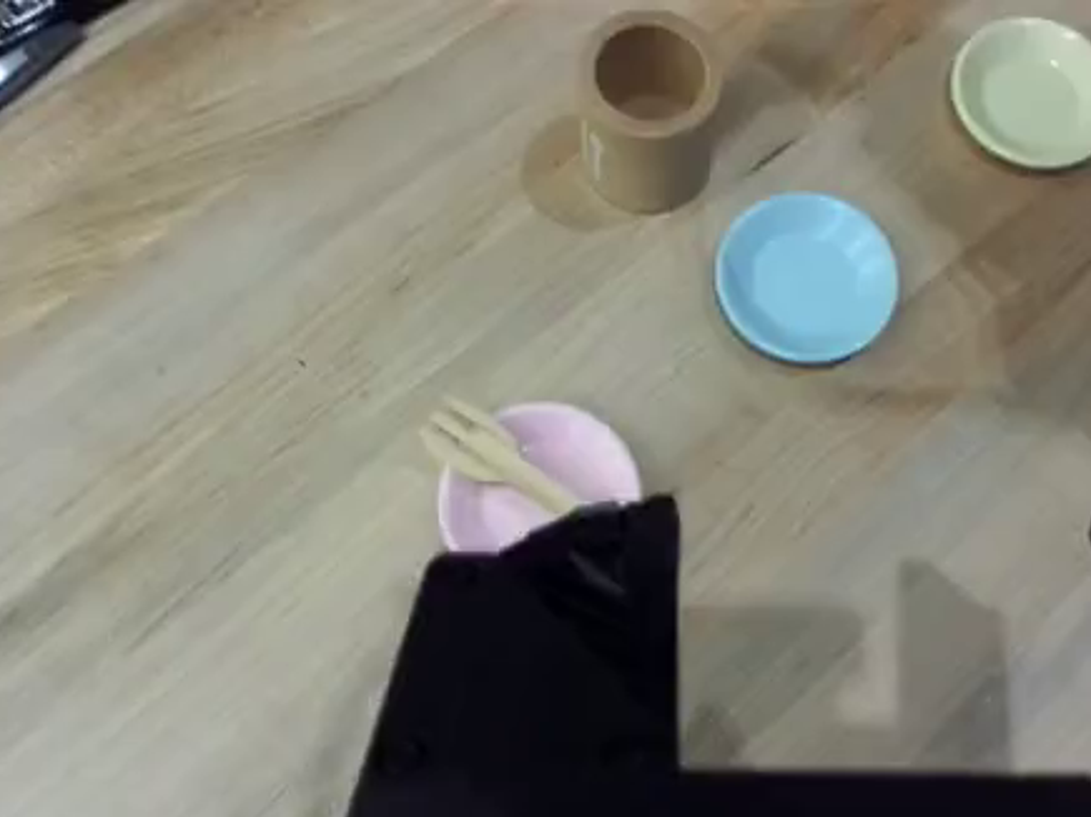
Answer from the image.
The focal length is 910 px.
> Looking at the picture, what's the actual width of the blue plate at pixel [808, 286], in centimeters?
7.9
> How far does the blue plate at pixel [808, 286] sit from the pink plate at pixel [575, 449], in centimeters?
12.5
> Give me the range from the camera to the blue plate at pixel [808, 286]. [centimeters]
39.8
